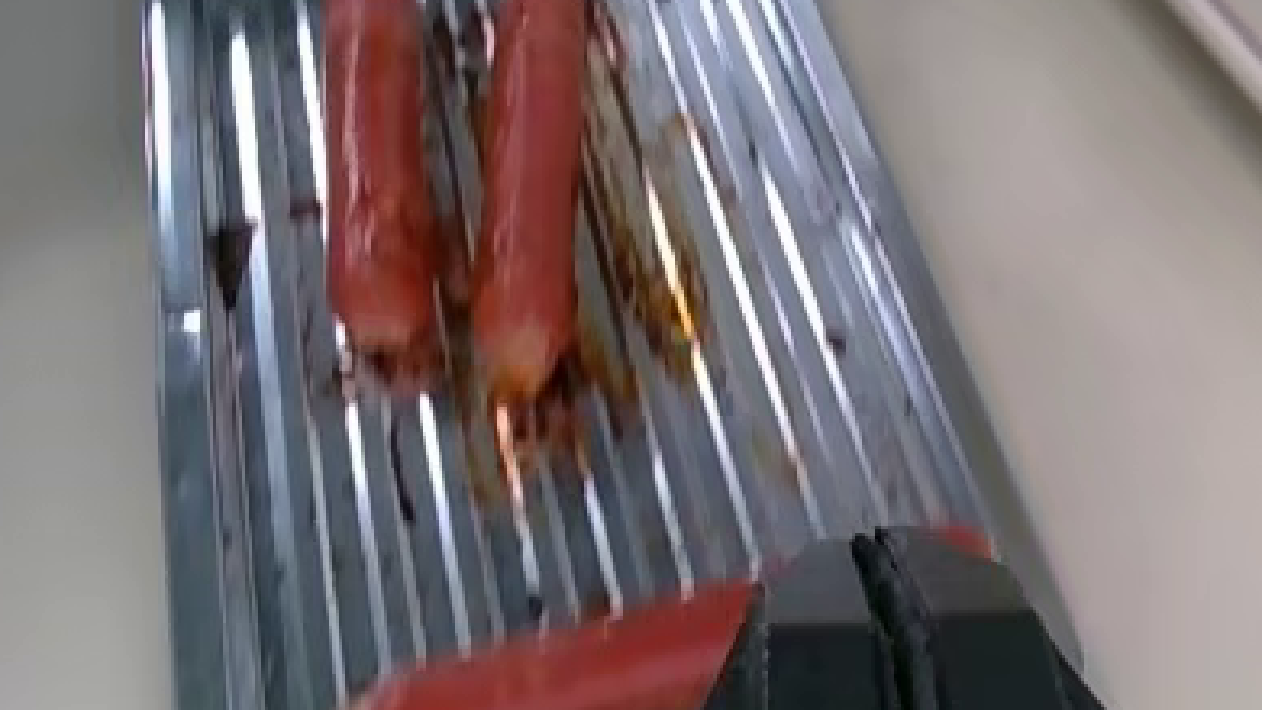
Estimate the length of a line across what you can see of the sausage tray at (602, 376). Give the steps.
Real size ≈ 14.7 cm
Edges: (158, 400), (961, 357)
Size in the image = sqrt((961 - 158)^2 + (400 - 357)^2) = 804 px
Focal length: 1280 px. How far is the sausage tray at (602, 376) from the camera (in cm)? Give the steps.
Distance from the camera = focal length * real size / size in the image = 1280 * 14.7 / 804 = 23.4 cm
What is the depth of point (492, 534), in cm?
22.2
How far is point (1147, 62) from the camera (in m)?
0.328
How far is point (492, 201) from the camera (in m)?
0.247
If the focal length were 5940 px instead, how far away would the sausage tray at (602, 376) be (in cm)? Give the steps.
Distance from the camera = focal length * real size / size in the image = 5940 * 14.7 / 804 = 108.6 cm
